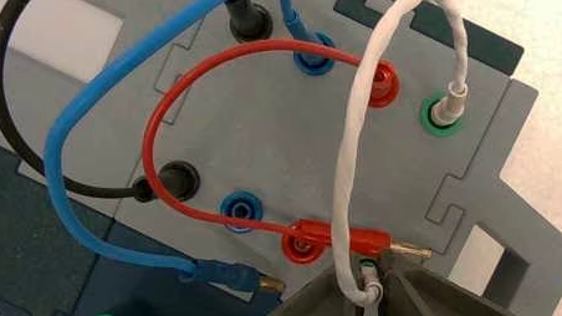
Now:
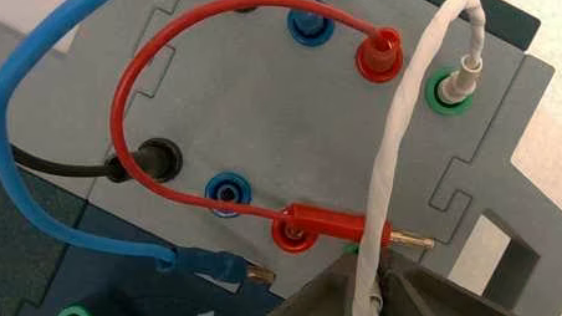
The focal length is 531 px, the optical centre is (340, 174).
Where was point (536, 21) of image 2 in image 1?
[520, 49]
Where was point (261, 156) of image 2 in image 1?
[271, 176]
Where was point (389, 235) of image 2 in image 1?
[389, 245]
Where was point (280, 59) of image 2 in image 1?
[287, 87]
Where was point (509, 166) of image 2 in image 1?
[498, 181]
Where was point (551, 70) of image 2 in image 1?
[534, 92]
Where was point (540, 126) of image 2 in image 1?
[534, 141]
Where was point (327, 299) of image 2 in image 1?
on the gripper
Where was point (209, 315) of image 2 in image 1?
out of view
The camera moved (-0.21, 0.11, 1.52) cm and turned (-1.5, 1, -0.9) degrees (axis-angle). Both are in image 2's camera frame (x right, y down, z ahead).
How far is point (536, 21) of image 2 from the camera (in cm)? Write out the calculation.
Same point in image 1: (520, 49)
Lens distortion: small
Without the rotation = (520, 49) rotated by (1.5, -1, 0.9) degrees = (513, 38)
Shift in x = 513 - 536 = -23 px
Pixels from centre = 513 - 340 = 173 px
Depth = (focal length · move right - pixels from centre · move ahead) / shift = (531 · (-0.21) - 173 · 1.52) / (-23) = (-111.51 - 262.96) / (-23) = -374.47 / (-23) = 16.3 cm
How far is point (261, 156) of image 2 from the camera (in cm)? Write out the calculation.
Same point in image 1: (271, 176)
Lens distortion: small
Without the rotation = (271, 176) rotated by (1.5, -1, 0.9) degrees = (262, 161)
Shift in y = 161 - 156 = 5 px, too small to triangulate
Depth ≈ 16.0 cm
